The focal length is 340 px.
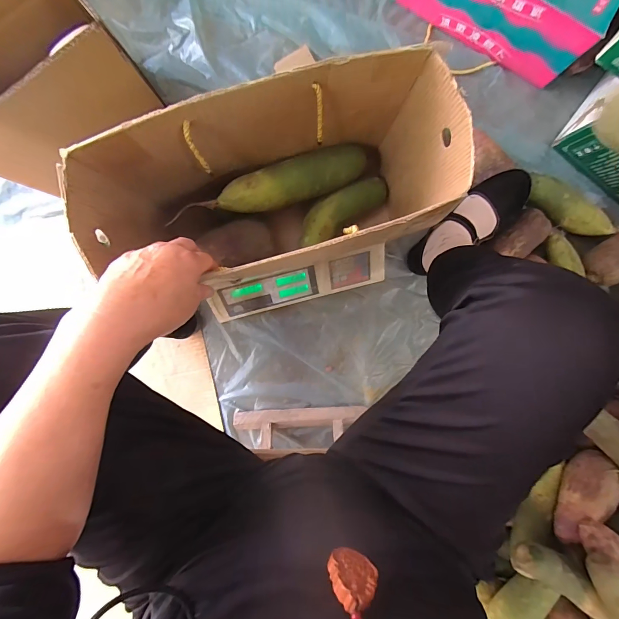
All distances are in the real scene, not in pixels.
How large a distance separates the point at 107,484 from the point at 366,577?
0.744ft

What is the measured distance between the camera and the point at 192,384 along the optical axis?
69.2 centimetres

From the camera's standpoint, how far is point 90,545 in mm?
296

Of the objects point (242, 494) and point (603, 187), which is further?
point (603, 187)

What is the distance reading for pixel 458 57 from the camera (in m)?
0.674

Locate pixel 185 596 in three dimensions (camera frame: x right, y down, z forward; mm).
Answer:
(-105, 244, 290)

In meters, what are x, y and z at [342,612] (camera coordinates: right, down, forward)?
(0.020, 0.187, 0.211)

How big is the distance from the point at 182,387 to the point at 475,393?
57.7cm

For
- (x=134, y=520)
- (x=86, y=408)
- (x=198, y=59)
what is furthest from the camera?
(x=198, y=59)

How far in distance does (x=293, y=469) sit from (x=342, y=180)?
39.0 cm

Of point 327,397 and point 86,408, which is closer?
point 86,408

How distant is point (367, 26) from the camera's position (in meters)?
0.649

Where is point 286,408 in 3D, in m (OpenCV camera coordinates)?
(-0.047, 0.204, 0.705)

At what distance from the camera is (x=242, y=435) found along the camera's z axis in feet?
2.360

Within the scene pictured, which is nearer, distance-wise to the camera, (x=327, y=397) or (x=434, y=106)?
(x=434, y=106)

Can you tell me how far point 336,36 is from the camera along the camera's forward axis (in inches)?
25.58

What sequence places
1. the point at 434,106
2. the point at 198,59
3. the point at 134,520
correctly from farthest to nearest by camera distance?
the point at 198,59
the point at 434,106
the point at 134,520

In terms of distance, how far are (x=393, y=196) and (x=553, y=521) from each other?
65.2 cm

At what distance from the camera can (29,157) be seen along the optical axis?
506mm

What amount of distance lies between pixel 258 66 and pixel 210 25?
109 mm

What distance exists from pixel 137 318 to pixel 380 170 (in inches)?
17.83

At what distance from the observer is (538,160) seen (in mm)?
691

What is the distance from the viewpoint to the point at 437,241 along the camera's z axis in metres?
0.559
